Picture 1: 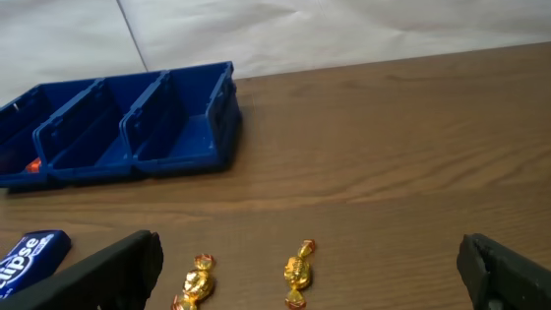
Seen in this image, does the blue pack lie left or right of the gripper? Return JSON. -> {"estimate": "left"}
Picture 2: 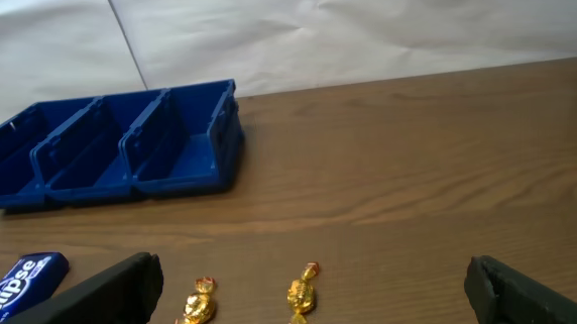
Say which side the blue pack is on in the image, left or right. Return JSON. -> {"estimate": "left"}
